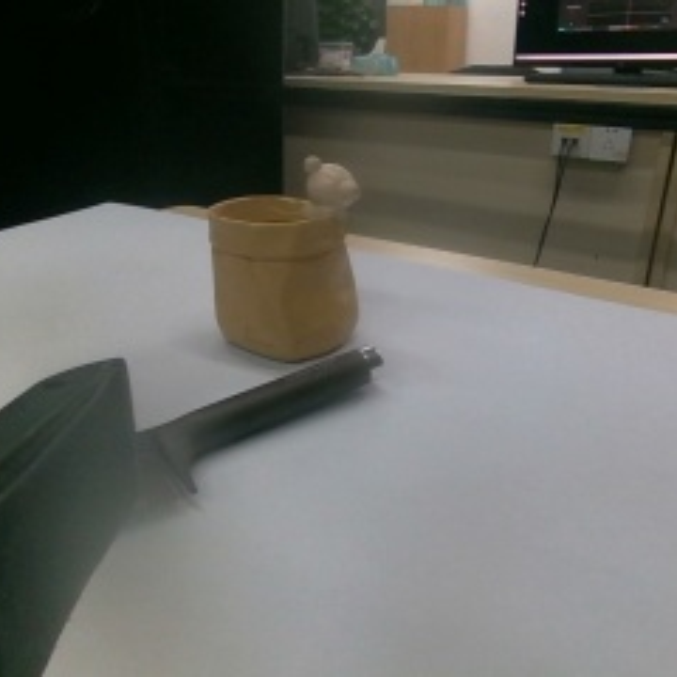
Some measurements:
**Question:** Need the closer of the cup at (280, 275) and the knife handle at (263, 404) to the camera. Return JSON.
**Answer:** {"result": "knife handle"}

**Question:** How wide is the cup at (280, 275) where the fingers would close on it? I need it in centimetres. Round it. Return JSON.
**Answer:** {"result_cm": 8}

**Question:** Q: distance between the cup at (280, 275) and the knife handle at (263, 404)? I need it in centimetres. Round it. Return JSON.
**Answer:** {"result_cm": 8}

